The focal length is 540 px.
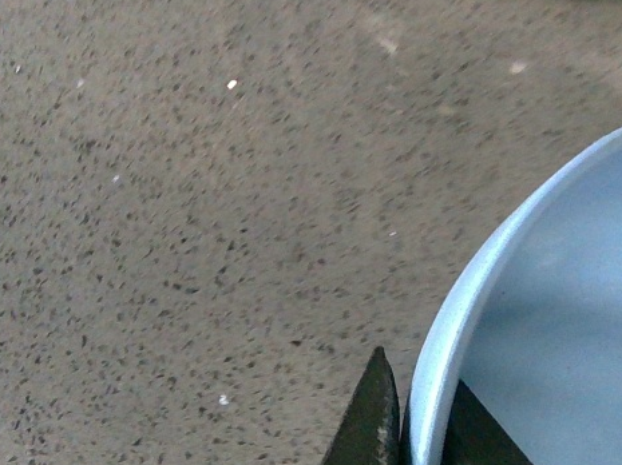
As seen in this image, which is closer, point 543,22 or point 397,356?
point 397,356

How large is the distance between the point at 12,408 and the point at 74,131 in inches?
3.89

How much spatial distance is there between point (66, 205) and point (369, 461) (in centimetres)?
16.4

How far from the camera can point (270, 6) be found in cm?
21.8

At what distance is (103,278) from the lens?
0.613 feet

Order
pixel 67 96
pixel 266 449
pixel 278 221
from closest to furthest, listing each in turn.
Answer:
1. pixel 266 449
2. pixel 278 221
3. pixel 67 96

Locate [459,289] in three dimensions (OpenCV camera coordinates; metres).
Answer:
(0.023, 0.009, 0.080)

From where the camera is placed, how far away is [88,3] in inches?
8.78

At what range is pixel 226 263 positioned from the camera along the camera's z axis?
186 mm

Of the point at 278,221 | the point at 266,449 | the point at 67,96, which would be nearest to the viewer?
the point at 266,449

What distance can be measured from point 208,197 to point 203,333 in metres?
0.05

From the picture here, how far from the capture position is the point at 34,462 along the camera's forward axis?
17.0 centimetres

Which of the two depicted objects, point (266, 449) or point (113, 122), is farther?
point (113, 122)

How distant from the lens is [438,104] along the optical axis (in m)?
0.20

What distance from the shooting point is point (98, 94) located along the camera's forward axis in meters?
0.21

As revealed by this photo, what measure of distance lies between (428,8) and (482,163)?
6.9cm

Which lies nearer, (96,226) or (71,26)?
(96,226)

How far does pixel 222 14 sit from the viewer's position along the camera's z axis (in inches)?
8.57

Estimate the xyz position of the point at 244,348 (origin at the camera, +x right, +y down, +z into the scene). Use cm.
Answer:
(-2.2, 3.8, 17.7)

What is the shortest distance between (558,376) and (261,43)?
16.1cm

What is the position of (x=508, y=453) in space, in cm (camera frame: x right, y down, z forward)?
(2.7, 3.0, 6.9)

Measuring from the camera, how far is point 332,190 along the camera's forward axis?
19.2 cm

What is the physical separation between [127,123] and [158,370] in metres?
0.09
